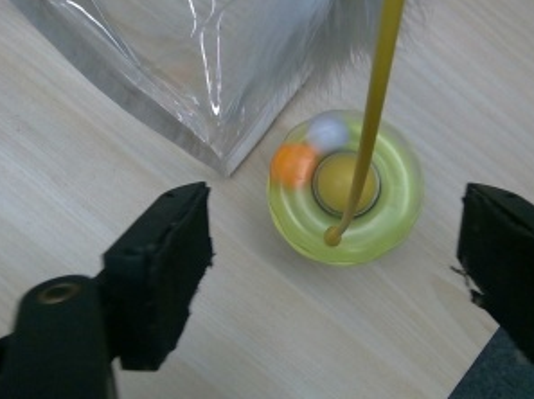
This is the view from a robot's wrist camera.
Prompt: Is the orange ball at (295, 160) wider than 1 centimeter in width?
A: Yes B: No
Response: A

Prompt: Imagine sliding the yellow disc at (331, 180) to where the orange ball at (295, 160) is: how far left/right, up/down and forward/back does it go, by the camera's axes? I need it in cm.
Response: Left 1.9 centimeters, then up 1.0 centimeters, then forward 0.2 centimeters.

